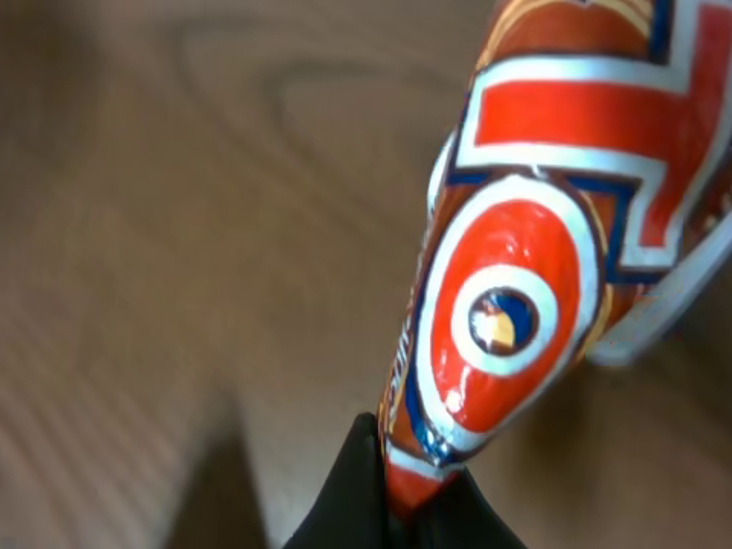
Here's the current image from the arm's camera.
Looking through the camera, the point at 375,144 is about 10 inches away.
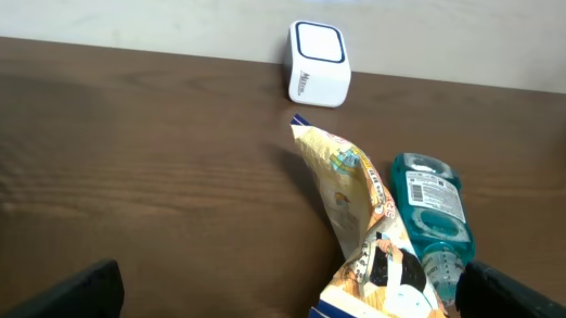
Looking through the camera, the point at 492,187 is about 18 inches away.
